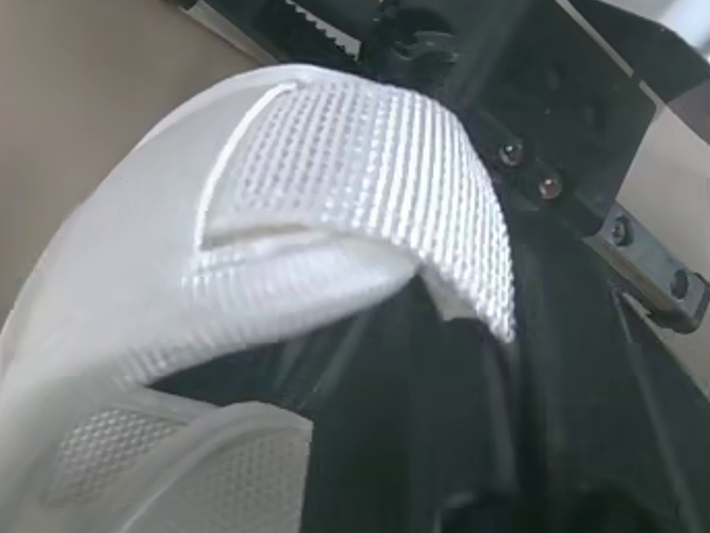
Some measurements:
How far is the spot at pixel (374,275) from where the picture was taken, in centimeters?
about 6.7 centimetres
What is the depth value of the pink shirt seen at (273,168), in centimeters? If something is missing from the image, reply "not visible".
not visible
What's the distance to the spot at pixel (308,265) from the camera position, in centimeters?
about 6.6 centimetres
